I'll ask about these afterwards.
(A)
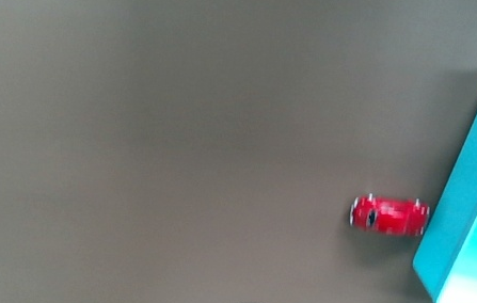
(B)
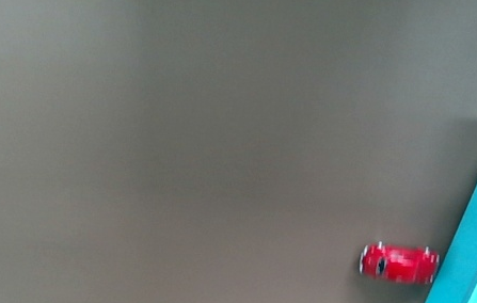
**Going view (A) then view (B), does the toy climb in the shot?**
no

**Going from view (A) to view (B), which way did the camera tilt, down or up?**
up

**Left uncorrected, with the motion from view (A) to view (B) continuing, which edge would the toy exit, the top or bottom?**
bottom

